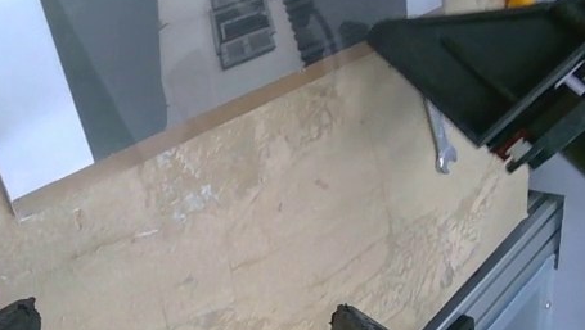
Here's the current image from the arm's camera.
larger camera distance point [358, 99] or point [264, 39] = point [358, 99]
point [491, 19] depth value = 0.265 meters
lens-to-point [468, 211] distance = 0.493 meters
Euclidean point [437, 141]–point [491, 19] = 0.170 meters
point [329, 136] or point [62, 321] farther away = point [329, 136]
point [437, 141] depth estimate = 0.427 meters
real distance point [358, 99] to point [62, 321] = 0.216 meters
